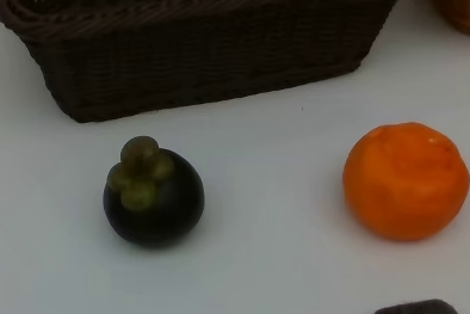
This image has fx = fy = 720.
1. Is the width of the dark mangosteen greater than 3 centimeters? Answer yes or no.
Yes.
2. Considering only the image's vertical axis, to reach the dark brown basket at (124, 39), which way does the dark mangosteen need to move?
up
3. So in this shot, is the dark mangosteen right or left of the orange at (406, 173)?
left
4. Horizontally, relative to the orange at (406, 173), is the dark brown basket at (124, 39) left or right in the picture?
left
